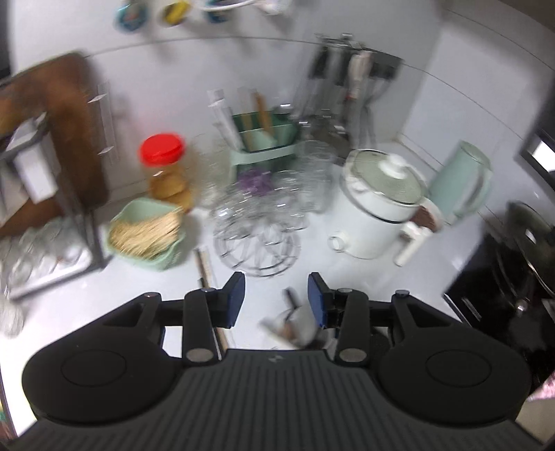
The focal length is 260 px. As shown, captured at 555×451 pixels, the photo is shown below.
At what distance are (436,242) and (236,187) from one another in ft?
1.822

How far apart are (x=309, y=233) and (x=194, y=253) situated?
0.250 metres

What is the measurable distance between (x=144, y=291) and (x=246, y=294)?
7.30 inches

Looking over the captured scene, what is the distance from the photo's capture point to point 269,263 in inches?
19.66

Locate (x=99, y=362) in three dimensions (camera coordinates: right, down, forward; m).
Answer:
(-0.045, 0.037, 0.048)

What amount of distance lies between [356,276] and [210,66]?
1.685 ft

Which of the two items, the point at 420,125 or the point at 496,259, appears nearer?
the point at 496,259

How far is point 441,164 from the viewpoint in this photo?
882mm

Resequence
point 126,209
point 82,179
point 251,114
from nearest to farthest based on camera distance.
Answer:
point 82,179, point 126,209, point 251,114

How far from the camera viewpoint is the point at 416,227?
46.9 centimetres

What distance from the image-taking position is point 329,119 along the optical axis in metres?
0.611

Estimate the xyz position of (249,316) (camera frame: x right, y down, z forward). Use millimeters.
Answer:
(-45, 167, 420)

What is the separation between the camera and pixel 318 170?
0.522 meters

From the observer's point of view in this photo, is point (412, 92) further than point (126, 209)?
Yes

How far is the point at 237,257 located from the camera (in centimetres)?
49.6

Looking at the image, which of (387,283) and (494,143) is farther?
(494,143)

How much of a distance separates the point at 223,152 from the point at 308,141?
7.44 inches

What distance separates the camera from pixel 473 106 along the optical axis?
0.676 meters

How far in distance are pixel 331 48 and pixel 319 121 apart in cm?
19.7

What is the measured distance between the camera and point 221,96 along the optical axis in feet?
1.640

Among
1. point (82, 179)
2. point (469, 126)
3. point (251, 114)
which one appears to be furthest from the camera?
point (469, 126)

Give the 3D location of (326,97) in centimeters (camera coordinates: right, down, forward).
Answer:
(12.1, -28.4, 56.5)

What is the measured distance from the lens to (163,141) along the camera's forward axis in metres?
0.448
